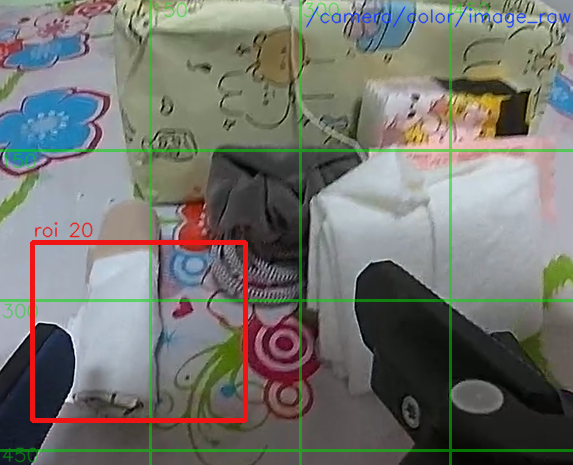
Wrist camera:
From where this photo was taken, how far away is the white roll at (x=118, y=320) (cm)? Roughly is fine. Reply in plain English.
The white roll at (x=118, y=320) is at a depth of 17 centimetres.
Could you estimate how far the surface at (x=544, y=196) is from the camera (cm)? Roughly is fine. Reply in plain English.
The surface at (x=544, y=196) has a depth from the camera of 20 centimetres.
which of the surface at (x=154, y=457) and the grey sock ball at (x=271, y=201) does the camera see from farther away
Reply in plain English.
Between the grey sock ball at (x=271, y=201) and the surface at (x=154, y=457), the one that lies farther from the camera is the grey sock ball at (x=271, y=201).
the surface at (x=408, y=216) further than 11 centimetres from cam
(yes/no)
Yes.
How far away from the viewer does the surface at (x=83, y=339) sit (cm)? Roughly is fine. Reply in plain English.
The surface at (x=83, y=339) sits 17 centimetres from the camera.
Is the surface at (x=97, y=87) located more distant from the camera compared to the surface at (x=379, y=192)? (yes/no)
Yes.
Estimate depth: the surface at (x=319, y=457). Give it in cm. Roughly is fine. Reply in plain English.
From where the picture was taken, the surface at (x=319, y=457) is about 15 centimetres away.
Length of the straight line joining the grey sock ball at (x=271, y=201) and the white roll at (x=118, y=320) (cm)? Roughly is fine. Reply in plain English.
Straight-line distance, the grey sock ball at (x=271, y=201) to the white roll at (x=118, y=320): 7 centimetres.
